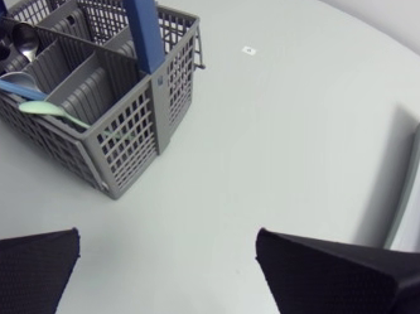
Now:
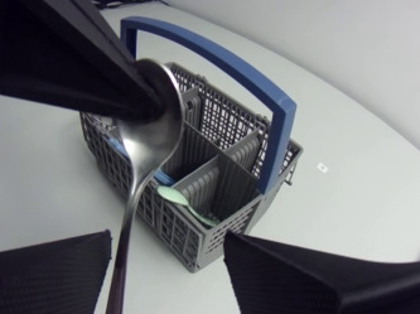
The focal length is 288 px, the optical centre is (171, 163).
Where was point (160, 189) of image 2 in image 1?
[23, 105]
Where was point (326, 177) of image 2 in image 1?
[254, 59]
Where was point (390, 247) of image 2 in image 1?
[352, 121]
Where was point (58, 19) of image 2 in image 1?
moved
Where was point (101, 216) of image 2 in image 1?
[16, 167]
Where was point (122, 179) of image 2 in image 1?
[16, 121]
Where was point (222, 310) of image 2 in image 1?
[161, 234]
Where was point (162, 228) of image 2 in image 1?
[55, 154]
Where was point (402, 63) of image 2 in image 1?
out of view
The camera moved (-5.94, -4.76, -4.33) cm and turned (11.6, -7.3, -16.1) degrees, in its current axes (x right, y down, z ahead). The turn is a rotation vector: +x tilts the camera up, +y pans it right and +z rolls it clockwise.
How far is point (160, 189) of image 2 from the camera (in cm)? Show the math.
Same point in image 1: (23, 105)
Lens distortion: too large to triangulate
Estimated depth ~ 23.7 cm
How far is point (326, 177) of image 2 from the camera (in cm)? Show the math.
Same point in image 1: (254, 59)
Lens distortion: too large to triangulate
Estimated depth ~ 40.9 cm
